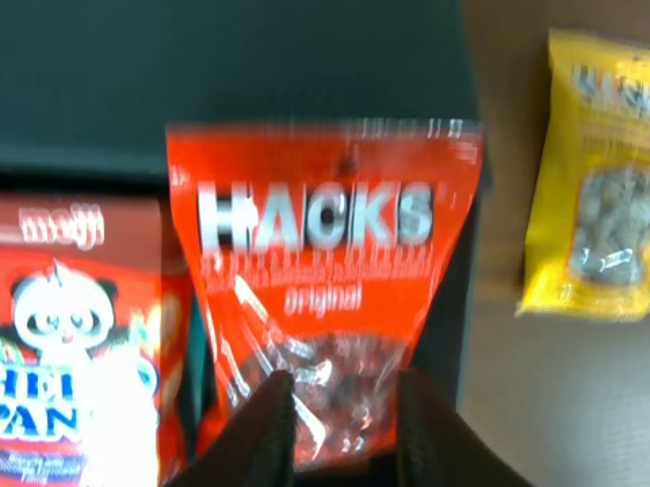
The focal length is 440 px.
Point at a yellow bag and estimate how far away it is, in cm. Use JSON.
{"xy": [622, 96], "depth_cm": 26.3}
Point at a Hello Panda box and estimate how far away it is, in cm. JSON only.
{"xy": [75, 279], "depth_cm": 14.0}
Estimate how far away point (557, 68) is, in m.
0.25
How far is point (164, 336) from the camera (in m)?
0.15
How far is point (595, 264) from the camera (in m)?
0.26
